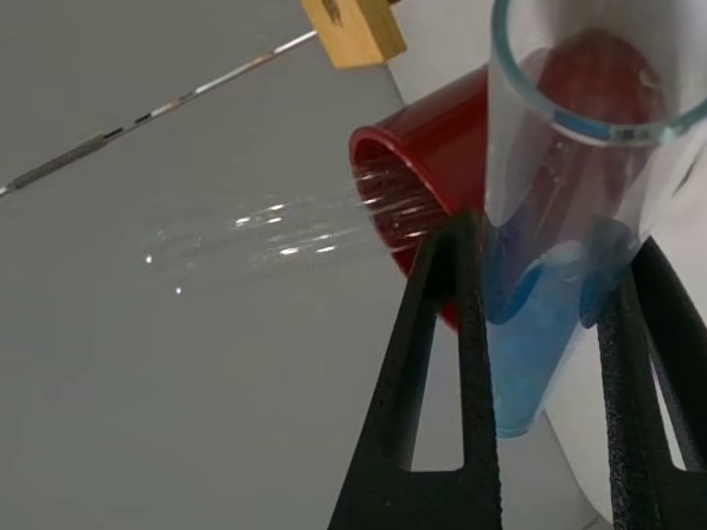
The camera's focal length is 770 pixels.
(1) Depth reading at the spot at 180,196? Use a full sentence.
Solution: Seen from the camera, the spot at 180,196 lies at a depth of 41.7 cm.
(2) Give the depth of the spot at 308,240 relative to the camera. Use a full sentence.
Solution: The z-distance from the camera to the spot at 308,240 is 44.5 cm.
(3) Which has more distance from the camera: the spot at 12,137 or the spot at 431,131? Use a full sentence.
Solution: Of the spot at 431,131 and the spot at 12,137, the one farther from the camera is the spot at 12,137.
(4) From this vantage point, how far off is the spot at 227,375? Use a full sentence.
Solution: The distance from the camera to the spot at 227,375 is 44.8 cm.
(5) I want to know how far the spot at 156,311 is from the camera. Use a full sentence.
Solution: Measured from the camera, the spot at 156,311 is 42.6 cm away.
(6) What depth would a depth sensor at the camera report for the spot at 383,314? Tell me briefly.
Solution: The spot at 383,314 sits 47.3 cm from the camera.
